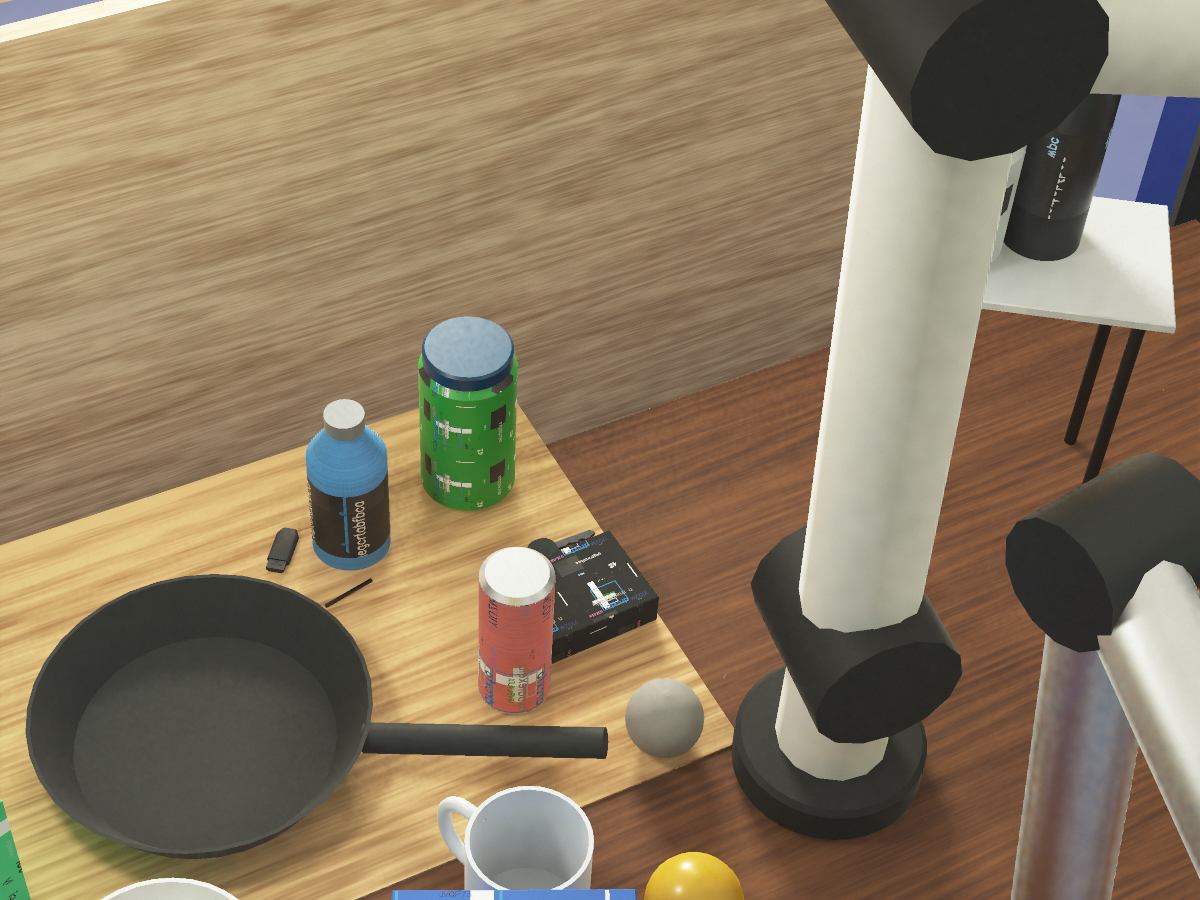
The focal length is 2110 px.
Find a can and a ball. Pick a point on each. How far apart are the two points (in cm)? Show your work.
Can: pixel (515, 629), depth ≈ 146.2 cm
Ball: pixel (664, 718), depth ≈ 148.1 cm
Difference across the image ≈ 12.2 cm
Depth difference = 148.1 - 146.2 = 1.9 cm
Total distance = √(difference across the image² + depth difference²) = √(12.2² + 1.9²) = 12.3 cm
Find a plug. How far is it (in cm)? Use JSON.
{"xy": [282, 550], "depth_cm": 162.6}
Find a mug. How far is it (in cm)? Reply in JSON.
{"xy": [521, 840], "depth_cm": 142.4}
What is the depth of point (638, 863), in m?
1.461
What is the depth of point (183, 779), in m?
1.484
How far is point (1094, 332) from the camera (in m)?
1.850
